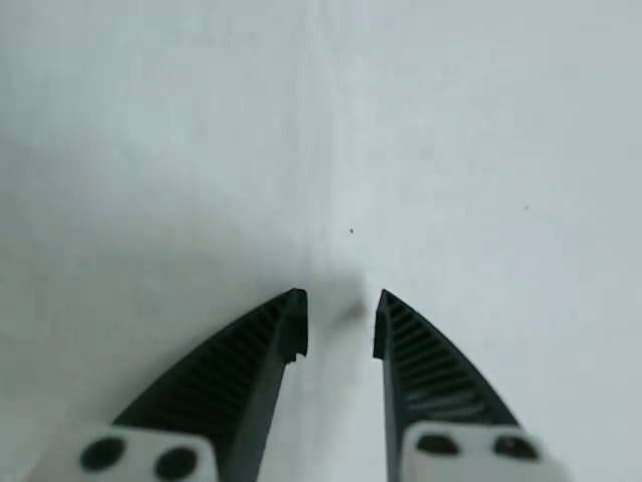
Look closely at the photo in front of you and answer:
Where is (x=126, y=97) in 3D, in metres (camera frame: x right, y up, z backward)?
(-0.046, 0.033, -0.111)

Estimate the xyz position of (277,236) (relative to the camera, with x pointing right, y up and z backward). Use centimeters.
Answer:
(-1.0, 0.0, -12.3)

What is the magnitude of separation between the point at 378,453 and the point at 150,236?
91 millimetres

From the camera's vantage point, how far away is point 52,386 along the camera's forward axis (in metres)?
0.11

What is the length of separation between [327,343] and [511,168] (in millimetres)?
76

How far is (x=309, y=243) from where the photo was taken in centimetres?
12.6

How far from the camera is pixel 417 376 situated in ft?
0.31

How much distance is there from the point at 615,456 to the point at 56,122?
0.677 feet

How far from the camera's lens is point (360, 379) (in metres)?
0.13

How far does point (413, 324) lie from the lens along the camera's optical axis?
0.11 metres

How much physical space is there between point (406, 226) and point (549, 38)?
0.07 m

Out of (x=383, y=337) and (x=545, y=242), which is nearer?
(x=383, y=337)

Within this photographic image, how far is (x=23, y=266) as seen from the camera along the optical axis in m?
0.11

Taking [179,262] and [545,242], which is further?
[545,242]

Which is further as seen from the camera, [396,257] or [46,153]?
[396,257]

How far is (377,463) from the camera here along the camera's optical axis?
13.7 cm

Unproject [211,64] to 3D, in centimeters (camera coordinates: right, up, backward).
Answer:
(-2.6, 4.3, -11.5)

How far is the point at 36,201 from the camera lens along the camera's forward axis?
10.8 centimetres

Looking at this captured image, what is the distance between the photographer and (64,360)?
113mm

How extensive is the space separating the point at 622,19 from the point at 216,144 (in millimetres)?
134

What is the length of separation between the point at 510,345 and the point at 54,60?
14.9 centimetres
